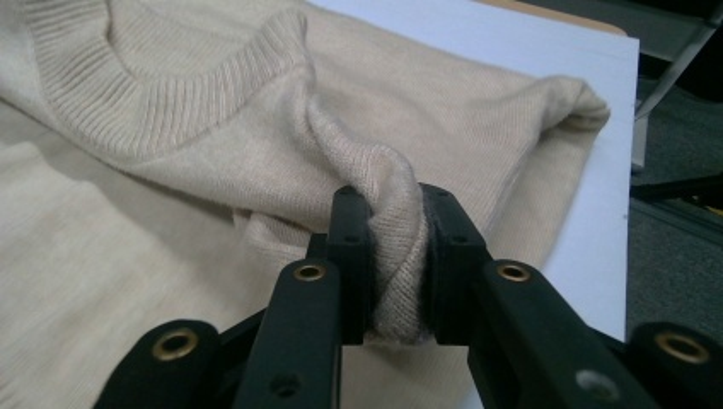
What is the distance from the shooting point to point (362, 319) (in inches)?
3.19

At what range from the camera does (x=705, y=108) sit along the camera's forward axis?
1.600 m

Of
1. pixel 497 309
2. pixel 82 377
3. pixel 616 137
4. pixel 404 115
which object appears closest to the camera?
pixel 497 309

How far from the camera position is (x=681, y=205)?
117.2 cm

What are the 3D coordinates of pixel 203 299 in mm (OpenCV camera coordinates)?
(-61, 37, 144)

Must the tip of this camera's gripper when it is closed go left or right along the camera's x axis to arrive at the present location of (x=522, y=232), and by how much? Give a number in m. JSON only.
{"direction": "right", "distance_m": 0.072}

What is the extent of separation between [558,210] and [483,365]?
0.155 metres

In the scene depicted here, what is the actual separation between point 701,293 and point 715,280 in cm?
7.8

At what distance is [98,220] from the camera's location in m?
0.166

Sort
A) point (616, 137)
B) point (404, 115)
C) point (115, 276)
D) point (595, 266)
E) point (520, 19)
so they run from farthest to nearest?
point (520, 19), point (616, 137), point (404, 115), point (595, 266), point (115, 276)

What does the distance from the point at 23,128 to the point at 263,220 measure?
0.162 m

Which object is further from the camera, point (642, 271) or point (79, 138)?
point (642, 271)

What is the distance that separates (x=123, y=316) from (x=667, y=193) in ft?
4.601

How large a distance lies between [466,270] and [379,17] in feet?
1.092

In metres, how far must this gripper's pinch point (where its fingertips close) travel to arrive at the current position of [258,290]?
0.066

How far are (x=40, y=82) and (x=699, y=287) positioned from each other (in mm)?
1364

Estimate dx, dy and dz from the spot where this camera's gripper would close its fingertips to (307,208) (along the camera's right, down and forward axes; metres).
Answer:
(-0.029, -0.005, 0.028)

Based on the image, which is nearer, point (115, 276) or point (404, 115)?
point (115, 276)

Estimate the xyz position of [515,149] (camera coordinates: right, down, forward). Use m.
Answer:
(0.081, -0.029, 0.195)

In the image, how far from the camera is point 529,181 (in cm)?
21.0

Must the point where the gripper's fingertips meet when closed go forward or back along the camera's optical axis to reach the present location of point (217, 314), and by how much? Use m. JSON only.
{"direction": "forward", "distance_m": 0.029}

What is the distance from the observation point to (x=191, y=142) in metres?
0.173

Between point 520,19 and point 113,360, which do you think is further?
point 520,19

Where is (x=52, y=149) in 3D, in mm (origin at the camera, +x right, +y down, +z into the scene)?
(-164, -29, 196)

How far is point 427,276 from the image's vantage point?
9.0cm

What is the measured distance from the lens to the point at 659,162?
52.23 inches

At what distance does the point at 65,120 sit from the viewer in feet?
0.607
